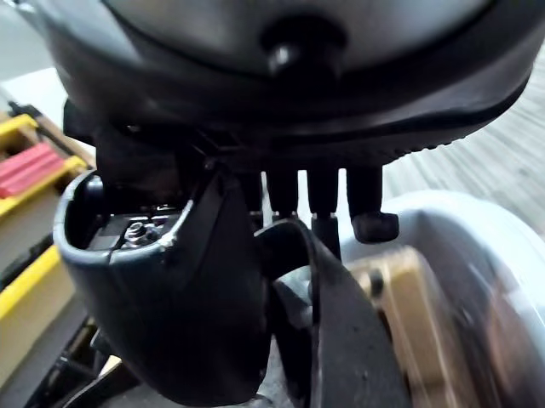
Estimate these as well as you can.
- Does the spot at (84, 243) lie beyond 40mm of the camera?
- yes
- From this vantage point, how far off is the spot at (514, 317)?
- 105mm
- Give the depth of the spot at (129, 378) relative to the camera.
- 114mm
- depth of the spot at (246, 214)
- 74mm
- How far into the scene is the spot at (332, 307), counting from the camera?
- 61mm
